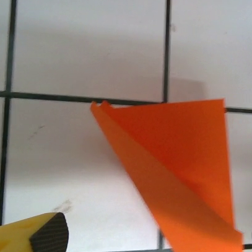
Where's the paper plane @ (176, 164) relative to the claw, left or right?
right
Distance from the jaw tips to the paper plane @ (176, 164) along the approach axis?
70 mm
